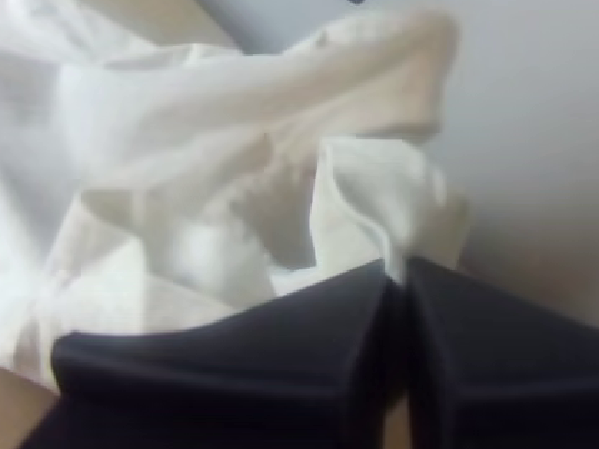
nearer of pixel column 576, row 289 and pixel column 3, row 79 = pixel column 3, row 79
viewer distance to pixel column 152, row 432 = 45 mm
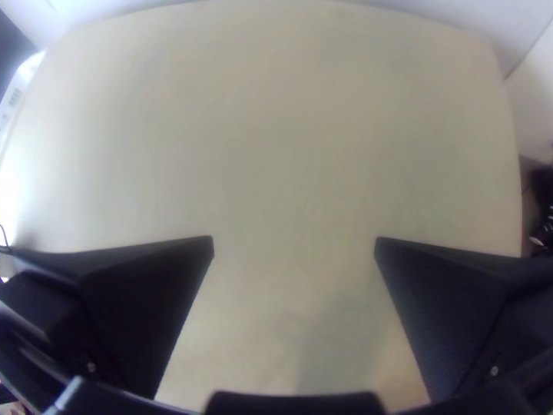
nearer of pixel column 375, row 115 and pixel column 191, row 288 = pixel column 191, row 288
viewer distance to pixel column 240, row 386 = 277 mm
